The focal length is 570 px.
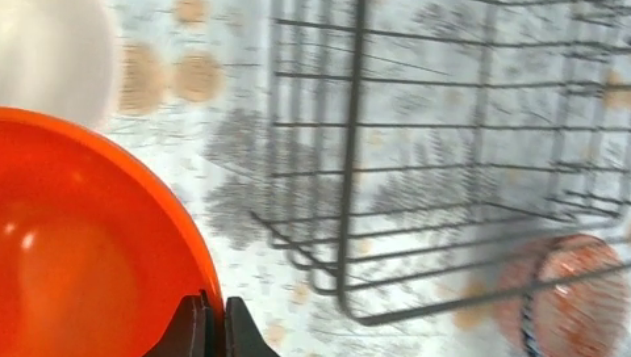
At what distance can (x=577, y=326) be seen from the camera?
53.7cm

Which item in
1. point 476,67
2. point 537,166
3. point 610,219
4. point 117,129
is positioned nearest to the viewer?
point 117,129

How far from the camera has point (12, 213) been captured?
0.481 ft

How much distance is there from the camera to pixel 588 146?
0.61 meters

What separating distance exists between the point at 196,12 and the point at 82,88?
101mm

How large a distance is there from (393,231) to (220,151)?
0.17 m

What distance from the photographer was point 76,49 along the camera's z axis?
0.847 feet

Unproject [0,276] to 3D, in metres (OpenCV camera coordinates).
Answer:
(-0.091, 0.028, 0.150)

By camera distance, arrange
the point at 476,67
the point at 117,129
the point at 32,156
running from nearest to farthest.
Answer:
the point at 32,156, the point at 117,129, the point at 476,67

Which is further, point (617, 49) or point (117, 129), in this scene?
point (617, 49)

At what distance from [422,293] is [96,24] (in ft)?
1.14

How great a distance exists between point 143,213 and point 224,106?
0.699 feet

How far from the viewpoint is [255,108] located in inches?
14.32

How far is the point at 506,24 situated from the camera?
50.7cm

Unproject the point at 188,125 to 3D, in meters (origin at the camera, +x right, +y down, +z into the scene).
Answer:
(-0.077, -0.032, 0.336)

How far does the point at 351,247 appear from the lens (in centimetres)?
43.0

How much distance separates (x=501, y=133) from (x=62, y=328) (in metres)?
0.44

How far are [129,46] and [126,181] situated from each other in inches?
7.60

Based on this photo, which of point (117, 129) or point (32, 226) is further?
point (117, 129)

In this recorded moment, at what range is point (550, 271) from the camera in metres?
0.48

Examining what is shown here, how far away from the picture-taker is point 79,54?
0.26m

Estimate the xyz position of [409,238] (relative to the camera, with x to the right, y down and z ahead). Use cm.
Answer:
(7.3, 4.9, 46.6)

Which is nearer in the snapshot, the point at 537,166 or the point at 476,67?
the point at 476,67
